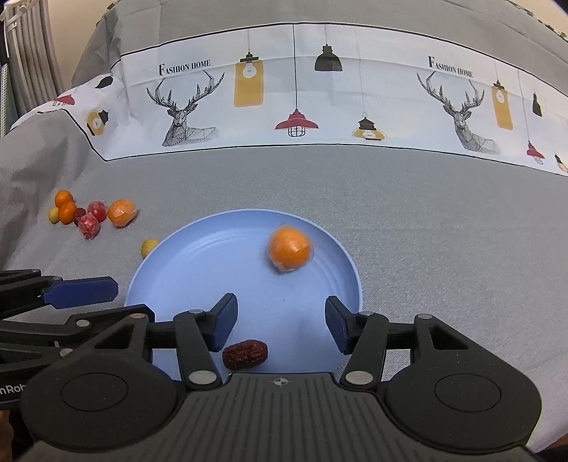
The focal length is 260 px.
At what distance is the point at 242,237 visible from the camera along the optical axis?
27.8 cm

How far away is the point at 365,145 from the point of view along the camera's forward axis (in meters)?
0.436

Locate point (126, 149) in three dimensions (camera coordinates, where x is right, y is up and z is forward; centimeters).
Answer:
(-34.4, 19.7, 49.3)

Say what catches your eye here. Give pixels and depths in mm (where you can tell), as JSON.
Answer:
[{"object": "wrapped orange", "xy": [290, 249], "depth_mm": 229}, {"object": "blue plate", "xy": [198, 263], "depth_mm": 259}, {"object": "white printed cloth band", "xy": [319, 89]}, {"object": "red date", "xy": [245, 355], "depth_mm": 172}, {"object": "yellow-green fruit", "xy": [148, 247], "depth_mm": 258}]

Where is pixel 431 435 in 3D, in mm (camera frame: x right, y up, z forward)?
(28, -37, 34)

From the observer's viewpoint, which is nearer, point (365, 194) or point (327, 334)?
point (327, 334)

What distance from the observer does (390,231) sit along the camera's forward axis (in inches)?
11.09

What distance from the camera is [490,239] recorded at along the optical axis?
0.260 m

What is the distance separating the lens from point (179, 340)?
0.248 feet

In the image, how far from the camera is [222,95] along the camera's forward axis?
501mm

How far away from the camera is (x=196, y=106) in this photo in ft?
1.672

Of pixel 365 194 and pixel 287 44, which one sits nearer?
pixel 365 194

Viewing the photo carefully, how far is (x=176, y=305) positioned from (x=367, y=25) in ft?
2.055

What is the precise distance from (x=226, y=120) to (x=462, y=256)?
0.481m

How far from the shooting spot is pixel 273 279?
243 mm

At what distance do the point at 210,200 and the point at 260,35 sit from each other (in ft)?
1.331

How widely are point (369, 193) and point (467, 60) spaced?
1.628 ft

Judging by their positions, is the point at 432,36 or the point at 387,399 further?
the point at 432,36
